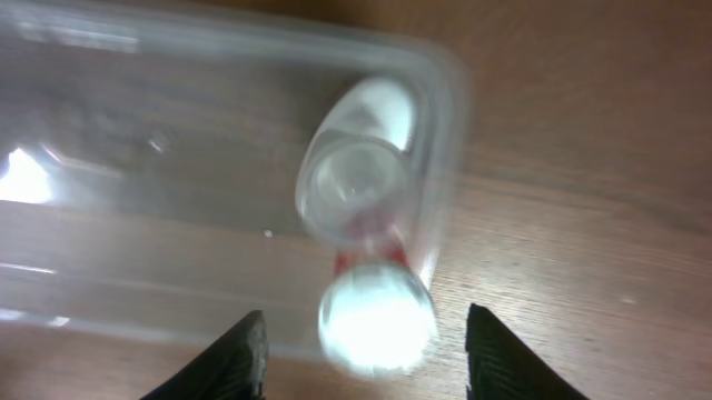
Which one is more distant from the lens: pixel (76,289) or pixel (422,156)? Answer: Pixel (76,289)
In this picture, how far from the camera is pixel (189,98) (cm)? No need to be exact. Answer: 22 centimeters
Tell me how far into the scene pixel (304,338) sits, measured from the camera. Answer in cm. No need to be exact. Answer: 28 centimeters
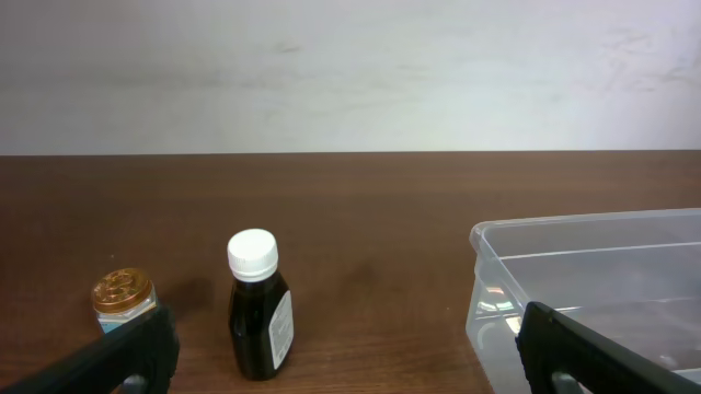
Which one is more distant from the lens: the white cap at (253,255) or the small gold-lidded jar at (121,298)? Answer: The small gold-lidded jar
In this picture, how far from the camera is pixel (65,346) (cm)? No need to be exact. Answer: 28 centimeters
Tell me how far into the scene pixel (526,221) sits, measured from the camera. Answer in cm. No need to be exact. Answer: 27 centimeters
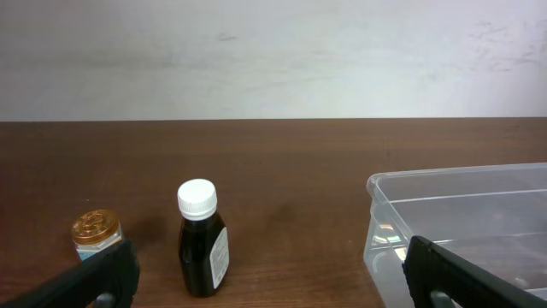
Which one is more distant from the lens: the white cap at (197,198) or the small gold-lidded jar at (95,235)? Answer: The small gold-lidded jar
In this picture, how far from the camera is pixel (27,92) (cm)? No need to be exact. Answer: 56 centimeters
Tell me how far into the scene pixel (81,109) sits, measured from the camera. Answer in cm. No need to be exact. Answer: 59 centimeters
